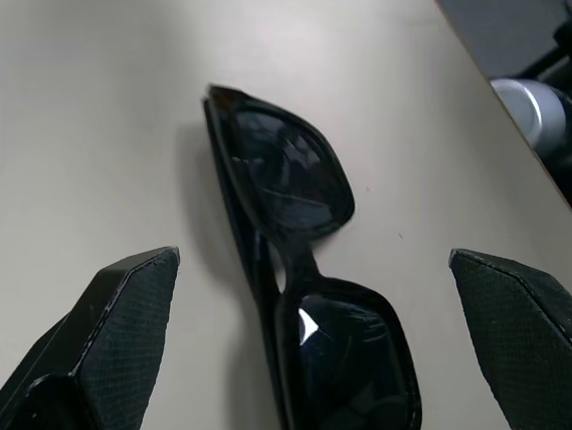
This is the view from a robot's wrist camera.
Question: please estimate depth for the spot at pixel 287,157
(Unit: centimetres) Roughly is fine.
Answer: About 15 cm from the camera.

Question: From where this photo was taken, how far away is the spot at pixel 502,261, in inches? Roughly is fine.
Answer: Around 3 in.

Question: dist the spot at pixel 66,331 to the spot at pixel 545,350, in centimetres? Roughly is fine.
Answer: Estimated: 8 cm.

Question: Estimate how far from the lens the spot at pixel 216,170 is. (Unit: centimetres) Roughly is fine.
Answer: About 15 cm.

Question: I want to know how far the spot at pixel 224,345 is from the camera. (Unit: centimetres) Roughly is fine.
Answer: The camera is 13 cm from the spot at pixel 224,345.

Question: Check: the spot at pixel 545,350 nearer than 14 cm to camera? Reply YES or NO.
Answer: YES

